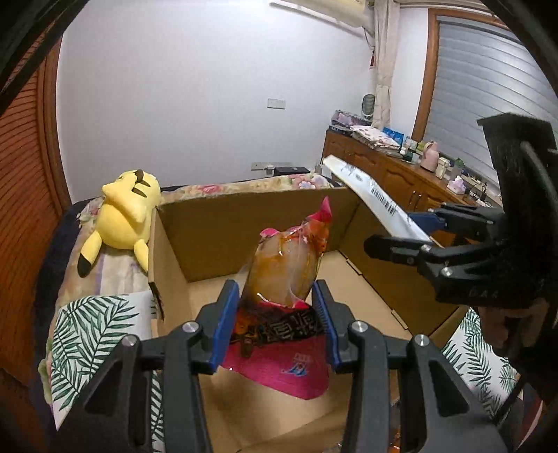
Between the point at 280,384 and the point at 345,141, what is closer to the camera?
the point at 280,384

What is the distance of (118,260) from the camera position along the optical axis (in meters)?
0.575

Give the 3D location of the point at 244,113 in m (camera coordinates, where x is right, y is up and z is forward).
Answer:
(-0.282, 1.013, 1.625)

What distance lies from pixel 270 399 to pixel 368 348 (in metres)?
0.165

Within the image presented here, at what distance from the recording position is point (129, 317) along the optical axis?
0.213m

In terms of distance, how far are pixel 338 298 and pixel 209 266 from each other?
18.8 centimetres

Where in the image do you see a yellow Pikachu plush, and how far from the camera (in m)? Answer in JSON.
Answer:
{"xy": [126, 213], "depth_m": 0.579}

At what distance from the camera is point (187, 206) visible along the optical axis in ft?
0.723

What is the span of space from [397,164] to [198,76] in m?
1.670

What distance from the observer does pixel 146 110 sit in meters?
1.241

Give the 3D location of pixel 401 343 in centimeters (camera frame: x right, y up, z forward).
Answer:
(5.2, -4.7, 6.9)

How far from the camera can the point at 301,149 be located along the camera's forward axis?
6.803 ft

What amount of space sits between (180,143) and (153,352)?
1.844 metres

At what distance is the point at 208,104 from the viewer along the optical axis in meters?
1.449

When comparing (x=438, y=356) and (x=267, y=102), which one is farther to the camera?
(x=267, y=102)

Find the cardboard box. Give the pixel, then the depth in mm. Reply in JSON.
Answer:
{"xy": [223, 237], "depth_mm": 263}

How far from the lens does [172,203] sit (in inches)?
8.27

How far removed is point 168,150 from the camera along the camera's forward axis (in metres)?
1.536

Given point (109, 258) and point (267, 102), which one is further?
point (267, 102)

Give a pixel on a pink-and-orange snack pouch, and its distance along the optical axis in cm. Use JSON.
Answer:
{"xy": [284, 279], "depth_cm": 11.5}

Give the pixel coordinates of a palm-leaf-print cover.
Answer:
(87, 331)
